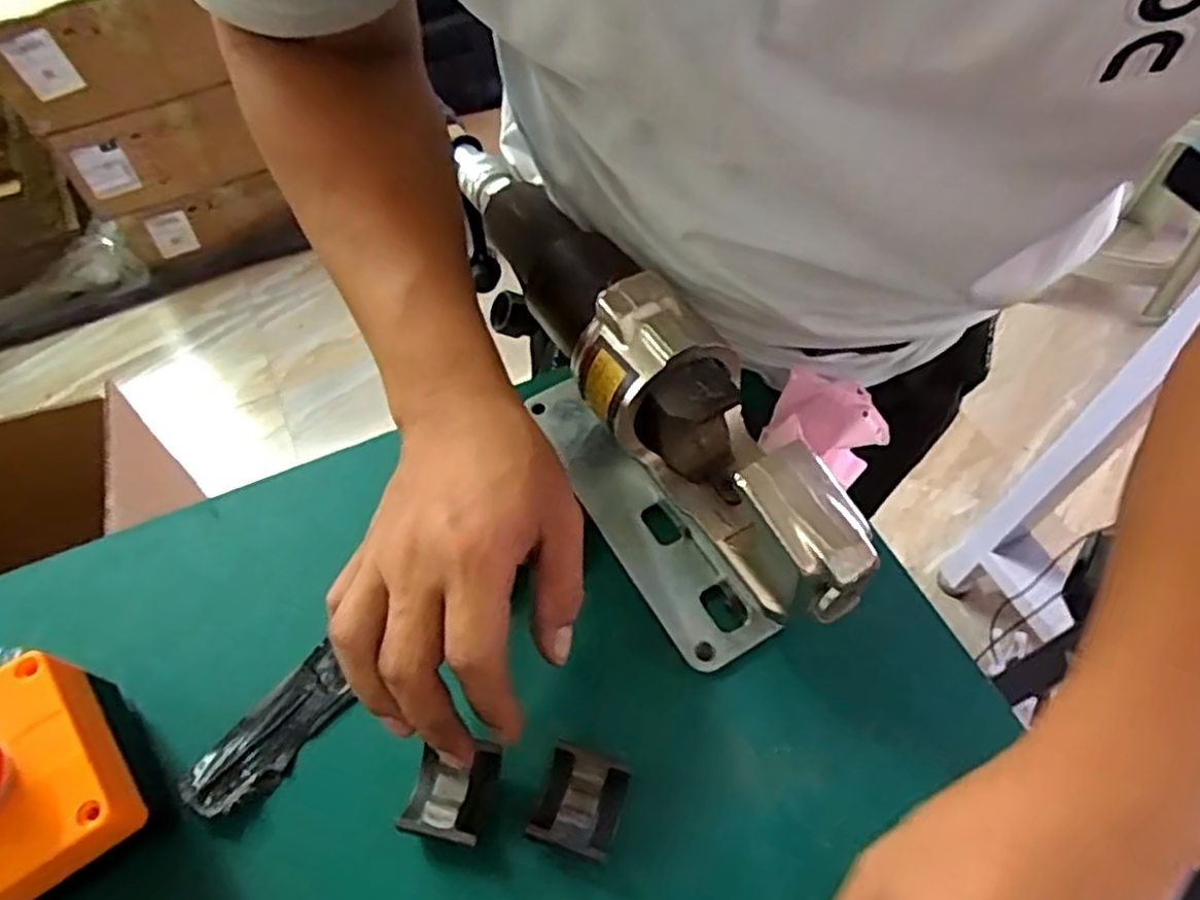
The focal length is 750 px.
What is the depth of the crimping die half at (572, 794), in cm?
32.3
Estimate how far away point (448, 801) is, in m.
0.316
